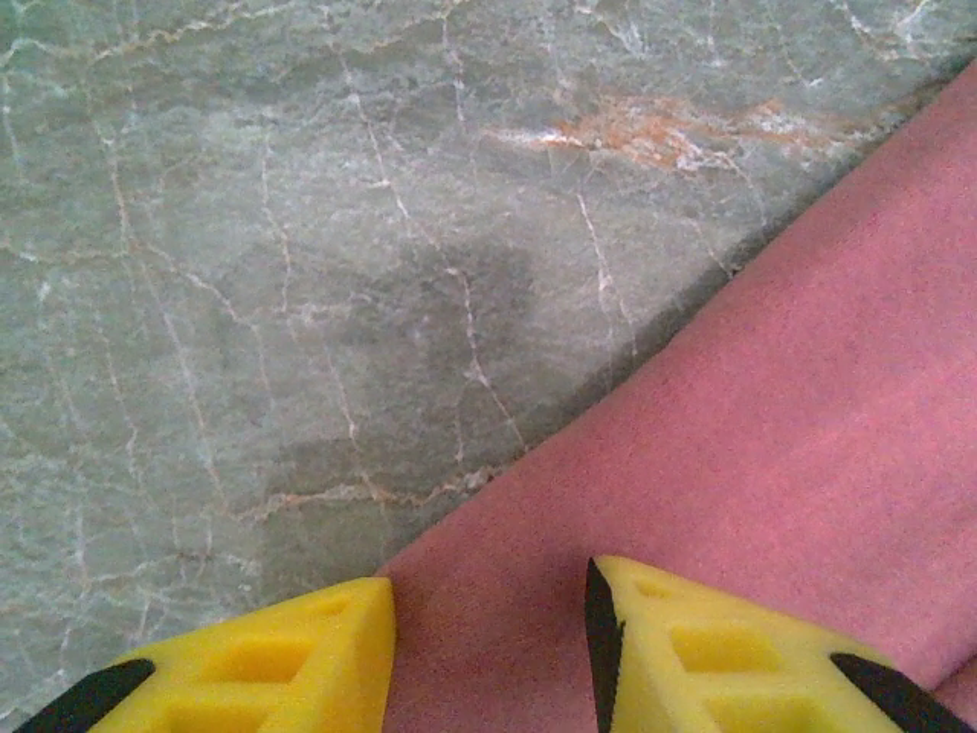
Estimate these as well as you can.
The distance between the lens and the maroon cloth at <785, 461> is 94 millimeters.
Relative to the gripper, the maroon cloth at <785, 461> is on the right.
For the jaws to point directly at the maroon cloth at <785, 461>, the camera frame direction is up.
